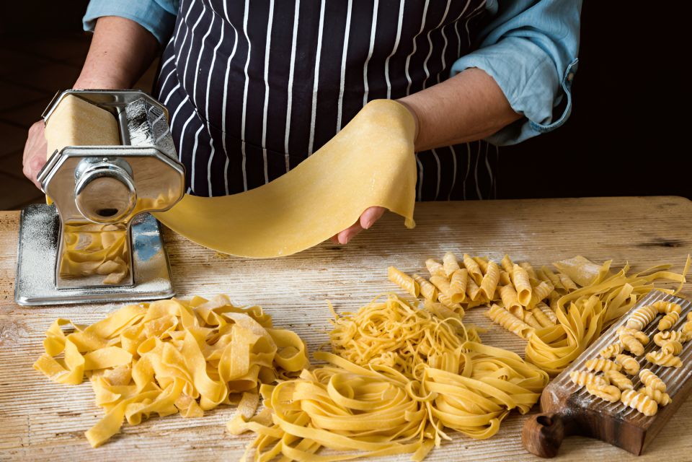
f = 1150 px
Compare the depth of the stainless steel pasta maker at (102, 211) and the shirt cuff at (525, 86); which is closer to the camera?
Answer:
The stainless steel pasta maker
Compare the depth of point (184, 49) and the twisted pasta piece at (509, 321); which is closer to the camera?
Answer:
The twisted pasta piece at (509, 321)
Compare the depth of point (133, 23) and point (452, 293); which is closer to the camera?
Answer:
Point (452, 293)
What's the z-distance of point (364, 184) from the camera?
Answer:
About 43.3 inches
